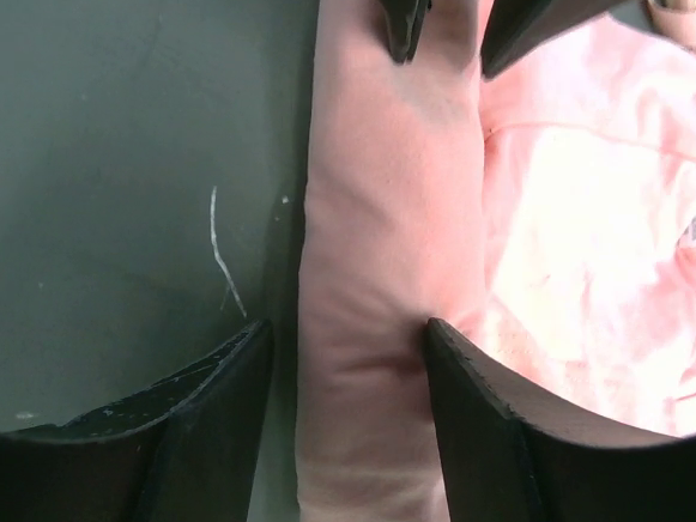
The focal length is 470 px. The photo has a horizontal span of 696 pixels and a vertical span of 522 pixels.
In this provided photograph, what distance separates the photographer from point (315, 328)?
0.14m

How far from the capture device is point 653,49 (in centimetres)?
24.3

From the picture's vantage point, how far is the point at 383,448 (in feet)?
0.46

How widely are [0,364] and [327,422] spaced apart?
8.6 cm

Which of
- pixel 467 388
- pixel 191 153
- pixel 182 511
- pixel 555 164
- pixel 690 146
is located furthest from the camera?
pixel 690 146

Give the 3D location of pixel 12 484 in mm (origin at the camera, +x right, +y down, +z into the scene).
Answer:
(-30, 20, 42)

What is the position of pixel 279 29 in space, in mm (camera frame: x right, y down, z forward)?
(-23, -77, 157)

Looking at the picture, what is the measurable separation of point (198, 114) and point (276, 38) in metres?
0.04

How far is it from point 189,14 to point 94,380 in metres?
0.11

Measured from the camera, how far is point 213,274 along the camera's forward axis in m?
0.14

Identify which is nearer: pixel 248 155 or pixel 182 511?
pixel 182 511

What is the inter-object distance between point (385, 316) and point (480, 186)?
5.4cm

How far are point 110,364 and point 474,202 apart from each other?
117 millimetres

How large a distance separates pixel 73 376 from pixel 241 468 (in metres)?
0.05

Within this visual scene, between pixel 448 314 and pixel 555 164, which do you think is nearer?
pixel 448 314

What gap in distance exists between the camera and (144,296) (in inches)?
5.27

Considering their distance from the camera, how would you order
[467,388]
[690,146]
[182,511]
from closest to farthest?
1. [182,511]
2. [467,388]
3. [690,146]

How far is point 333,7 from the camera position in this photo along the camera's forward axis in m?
0.14

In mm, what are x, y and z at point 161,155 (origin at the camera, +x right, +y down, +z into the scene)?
(-54, -31, 137)

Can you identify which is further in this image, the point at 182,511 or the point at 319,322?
the point at 319,322

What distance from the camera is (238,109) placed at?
0.15 meters

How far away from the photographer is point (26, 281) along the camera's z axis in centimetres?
11.9

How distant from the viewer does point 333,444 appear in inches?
5.51
